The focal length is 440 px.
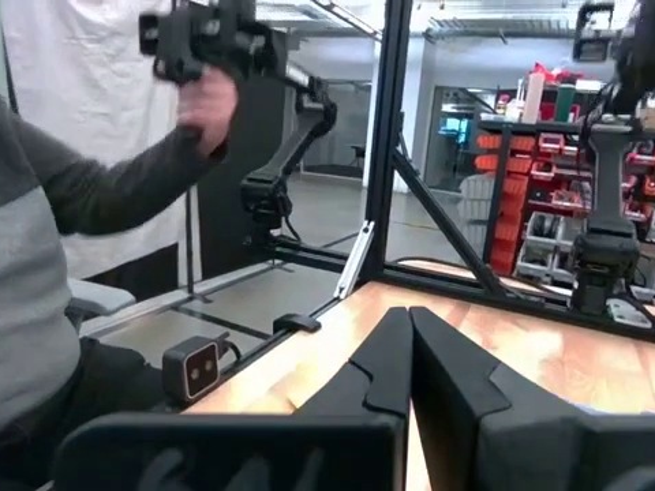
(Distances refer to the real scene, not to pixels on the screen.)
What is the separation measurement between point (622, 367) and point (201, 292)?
239.4 cm

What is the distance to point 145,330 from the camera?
2151 millimetres

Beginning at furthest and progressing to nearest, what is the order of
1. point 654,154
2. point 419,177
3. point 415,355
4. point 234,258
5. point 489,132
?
point 234,258, point 489,132, point 654,154, point 419,177, point 415,355

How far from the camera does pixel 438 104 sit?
464.6cm

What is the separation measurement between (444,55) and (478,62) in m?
0.37

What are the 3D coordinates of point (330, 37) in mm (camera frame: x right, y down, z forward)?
(45, -2178, 4633)

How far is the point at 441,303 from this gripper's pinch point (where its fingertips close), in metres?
0.61

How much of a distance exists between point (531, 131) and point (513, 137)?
4.01 inches

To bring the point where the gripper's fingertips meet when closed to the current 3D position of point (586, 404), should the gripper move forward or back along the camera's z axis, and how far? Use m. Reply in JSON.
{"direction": "forward", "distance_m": 0.332}

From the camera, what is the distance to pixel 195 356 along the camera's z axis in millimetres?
410

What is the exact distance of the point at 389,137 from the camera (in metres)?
0.70

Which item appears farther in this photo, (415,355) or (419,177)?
(419,177)

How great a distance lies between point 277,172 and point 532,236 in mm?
1483

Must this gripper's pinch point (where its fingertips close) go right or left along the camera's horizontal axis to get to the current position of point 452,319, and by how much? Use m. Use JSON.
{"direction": "right", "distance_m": 0.162}

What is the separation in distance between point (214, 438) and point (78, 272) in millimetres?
2191

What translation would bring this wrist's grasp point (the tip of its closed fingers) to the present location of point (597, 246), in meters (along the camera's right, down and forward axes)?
(0.366, -0.018, 0.492)

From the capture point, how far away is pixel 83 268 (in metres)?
1.98

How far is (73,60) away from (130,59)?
0.25 metres

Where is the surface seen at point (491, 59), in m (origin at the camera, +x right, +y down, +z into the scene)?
(1.692, -1.914, 4.407)

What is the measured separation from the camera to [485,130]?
2434 millimetres

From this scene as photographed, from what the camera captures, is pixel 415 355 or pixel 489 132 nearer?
pixel 415 355

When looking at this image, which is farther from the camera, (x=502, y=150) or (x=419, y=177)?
(x=502, y=150)

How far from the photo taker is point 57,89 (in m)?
1.76

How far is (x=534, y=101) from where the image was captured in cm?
224.3

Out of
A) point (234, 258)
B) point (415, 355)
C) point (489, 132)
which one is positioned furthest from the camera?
point (234, 258)

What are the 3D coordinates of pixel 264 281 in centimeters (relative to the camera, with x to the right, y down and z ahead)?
(-40.2, 23.4, 290.6)

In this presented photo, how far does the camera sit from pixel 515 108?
2.34 meters
